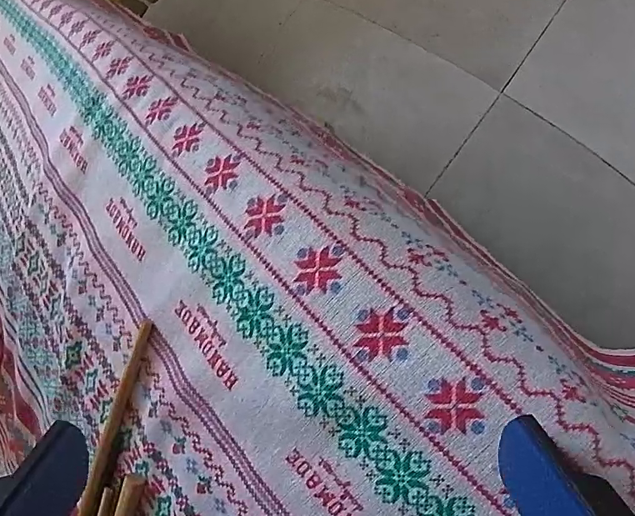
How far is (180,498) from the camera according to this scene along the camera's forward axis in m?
0.17

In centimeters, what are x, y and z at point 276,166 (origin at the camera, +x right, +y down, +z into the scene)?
(-1.4, -3.1, 17.3)

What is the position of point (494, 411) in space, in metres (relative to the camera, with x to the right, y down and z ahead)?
(0.044, 0.037, 0.117)

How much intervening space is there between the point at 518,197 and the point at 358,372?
343 millimetres

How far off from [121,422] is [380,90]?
1.395 ft

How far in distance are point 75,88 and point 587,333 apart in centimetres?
41.0

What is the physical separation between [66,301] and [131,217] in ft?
0.20

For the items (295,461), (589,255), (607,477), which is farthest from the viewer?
(589,255)

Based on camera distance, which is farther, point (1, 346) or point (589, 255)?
point (589, 255)

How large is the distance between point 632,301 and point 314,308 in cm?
33.5

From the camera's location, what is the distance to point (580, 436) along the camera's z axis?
0.11m

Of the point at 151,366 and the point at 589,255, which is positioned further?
the point at 589,255

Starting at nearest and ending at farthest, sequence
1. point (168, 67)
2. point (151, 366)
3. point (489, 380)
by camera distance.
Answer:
1. point (489, 380)
2. point (151, 366)
3. point (168, 67)

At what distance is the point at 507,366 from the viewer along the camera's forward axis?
4.79 inches

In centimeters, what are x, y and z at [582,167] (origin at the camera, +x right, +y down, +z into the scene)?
(22.8, -8.0, 39.6)

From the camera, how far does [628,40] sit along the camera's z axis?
0.38 m

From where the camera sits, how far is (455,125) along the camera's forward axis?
465 mm

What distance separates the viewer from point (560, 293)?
15.59 inches

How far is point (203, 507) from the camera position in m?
0.17

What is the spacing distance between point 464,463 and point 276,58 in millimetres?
568

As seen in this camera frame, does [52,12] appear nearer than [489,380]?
No

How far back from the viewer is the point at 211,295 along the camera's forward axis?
175mm

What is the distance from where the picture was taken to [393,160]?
1.629ft
